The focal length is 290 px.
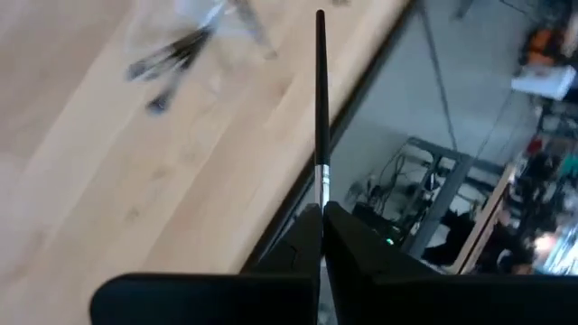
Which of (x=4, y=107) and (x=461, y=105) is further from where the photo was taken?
(x=461, y=105)

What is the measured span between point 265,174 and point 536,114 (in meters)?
4.306

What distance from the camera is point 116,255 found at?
309 millimetres

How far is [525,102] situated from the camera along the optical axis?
332.1 centimetres

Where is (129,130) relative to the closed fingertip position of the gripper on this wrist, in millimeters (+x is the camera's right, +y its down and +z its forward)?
(-160, -49, 161)

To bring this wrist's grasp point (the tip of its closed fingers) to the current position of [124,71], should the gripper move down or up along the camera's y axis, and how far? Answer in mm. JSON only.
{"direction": "up", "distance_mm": 97}

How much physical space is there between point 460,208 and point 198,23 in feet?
8.179

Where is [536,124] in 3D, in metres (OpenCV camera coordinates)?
(2.925, -0.464, 3.446)

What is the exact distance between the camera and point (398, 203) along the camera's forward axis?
7.865ft

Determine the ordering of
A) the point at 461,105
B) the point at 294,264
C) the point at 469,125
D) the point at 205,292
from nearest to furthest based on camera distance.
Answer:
1. the point at 205,292
2. the point at 294,264
3. the point at 461,105
4. the point at 469,125

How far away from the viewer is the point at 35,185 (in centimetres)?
23.8

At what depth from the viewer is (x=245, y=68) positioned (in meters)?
0.327

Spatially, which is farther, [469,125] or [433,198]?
[469,125]

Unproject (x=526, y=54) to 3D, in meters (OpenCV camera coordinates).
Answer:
(2.520, -1.159, 3.094)

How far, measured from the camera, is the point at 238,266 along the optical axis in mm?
448

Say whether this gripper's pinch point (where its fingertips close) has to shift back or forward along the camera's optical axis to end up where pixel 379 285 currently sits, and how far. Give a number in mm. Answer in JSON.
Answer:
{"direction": "back", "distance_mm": 56}

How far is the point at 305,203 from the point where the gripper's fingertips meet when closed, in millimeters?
376

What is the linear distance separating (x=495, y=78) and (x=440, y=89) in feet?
4.013

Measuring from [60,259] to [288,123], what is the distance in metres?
0.290

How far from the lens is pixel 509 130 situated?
3.345m

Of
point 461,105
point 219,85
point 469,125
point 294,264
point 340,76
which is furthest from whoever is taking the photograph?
point 469,125

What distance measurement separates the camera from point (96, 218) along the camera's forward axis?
280 mm

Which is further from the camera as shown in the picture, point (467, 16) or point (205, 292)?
point (467, 16)

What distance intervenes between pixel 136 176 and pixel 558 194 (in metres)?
3.610

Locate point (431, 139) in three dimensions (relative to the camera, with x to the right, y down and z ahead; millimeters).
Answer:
(1274, -213, 2635)

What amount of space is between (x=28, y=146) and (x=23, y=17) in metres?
0.093

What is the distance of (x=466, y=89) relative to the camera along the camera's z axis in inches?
107.16
